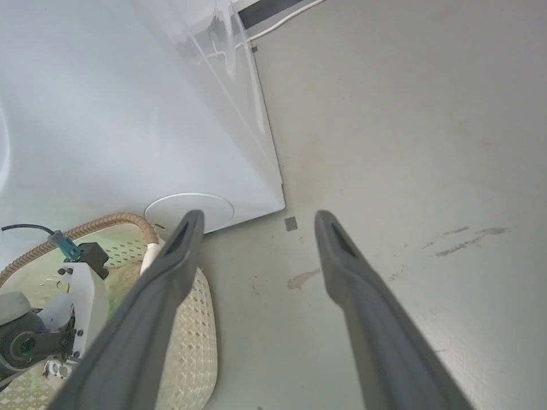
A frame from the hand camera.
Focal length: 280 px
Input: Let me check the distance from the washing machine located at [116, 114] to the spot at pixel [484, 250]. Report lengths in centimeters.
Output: 38.9
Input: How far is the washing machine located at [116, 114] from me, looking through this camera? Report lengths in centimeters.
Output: 20.2
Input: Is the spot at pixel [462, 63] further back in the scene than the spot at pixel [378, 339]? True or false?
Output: true
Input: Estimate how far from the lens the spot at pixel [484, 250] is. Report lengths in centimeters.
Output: 32.0
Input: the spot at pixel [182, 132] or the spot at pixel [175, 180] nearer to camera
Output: spot at pixel [182, 132]
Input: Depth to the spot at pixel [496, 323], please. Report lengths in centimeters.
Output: 28.8
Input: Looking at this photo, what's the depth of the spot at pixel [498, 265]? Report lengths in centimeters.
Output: 31.0
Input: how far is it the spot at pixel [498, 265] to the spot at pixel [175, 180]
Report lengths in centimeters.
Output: 35.4
